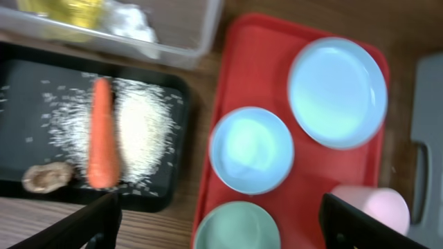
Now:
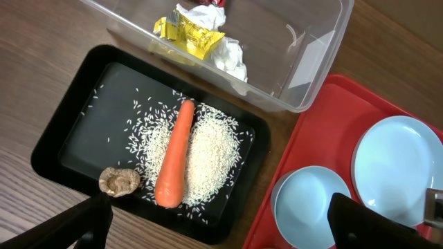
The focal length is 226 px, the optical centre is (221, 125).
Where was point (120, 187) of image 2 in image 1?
[50, 181]
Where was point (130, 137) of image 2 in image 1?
[51, 132]
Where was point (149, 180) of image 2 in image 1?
[84, 168]
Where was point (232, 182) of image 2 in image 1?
[172, 149]
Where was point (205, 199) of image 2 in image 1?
[147, 172]
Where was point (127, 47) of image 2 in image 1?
[21, 40]
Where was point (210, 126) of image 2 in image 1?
[132, 99]
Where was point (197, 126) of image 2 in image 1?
[119, 103]
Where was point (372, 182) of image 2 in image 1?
[314, 112]
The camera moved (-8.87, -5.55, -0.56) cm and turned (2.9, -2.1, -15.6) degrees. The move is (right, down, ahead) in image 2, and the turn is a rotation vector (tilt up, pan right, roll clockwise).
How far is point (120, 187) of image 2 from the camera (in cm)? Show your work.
Same point in image 1: (50, 181)
Lens distortion: small
Without the rotation = (50, 181) rotated by (-2.9, 2.1, 15.6) degrees = (51, 145)
Parallax in x = 51 - 120 = -69 px
Pixels from centre = 51 - 221 = -170 px
Depth = (focal length * move right - pixels from centre * move ahead) / parallax = (226 * (-8.87) - (-170) * (-0.56)) / (-69) = (-2004.62 - 95.2) / (-69) = -2099.82 / (-69) = 30.4 cm
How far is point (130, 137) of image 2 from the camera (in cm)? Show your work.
Same point in image 1: (51, 132)
Lens distortion: small
Without the rotation = (51, 132) rotated by (-2.9, 2.1, 15.6) degrees = (67, 99)
Parallax in x = 67 - 130 = -63 px
Pixels from centre = 67 - 221 = -154 px
Depth = (focal length * move right - pixels from centre * move ahead) / parallax = (226 * (-8.87) - (-154) * (-0.56)) / (-63) = (-2004.62 - 86.24) / (-63) = -2090.86 / (-63) = 33.2 cm
